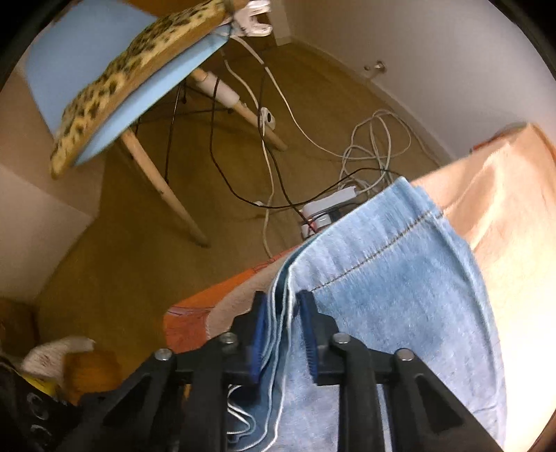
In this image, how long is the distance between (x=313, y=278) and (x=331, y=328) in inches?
1.40

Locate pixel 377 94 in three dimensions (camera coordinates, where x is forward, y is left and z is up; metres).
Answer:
(0.516, -0.309, 0.456)

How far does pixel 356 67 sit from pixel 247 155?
53.2 centimetres

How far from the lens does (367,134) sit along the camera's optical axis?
50.0 centimetres

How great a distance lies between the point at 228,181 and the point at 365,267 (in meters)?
0.558

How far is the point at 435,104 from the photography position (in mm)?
385

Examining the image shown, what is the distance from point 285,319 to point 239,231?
0.461m

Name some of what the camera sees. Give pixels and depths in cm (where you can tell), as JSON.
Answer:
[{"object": "light blue jeans", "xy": [389, 278], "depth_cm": 10.8}, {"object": "leopard-print cushion", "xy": [139, 65]}, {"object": "mustard floor", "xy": [114, 264]}, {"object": "chair", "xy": [87, 49]}, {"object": "peach blanket", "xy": [504, 215]}, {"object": "orange bed", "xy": [514, 195]}]

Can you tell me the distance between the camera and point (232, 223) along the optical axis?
0.561 metres

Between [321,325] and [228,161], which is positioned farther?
[228,161]

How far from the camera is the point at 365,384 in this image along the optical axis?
49mm

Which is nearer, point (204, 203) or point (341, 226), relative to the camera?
point (341, 226)

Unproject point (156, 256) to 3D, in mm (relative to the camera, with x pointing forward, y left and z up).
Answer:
(589, 384, -58)

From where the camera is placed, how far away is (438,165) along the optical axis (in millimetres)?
419

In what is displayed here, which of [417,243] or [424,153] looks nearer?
[417,243]

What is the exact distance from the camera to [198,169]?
646mm

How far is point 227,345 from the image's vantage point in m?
0.069

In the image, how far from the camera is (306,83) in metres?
0.609
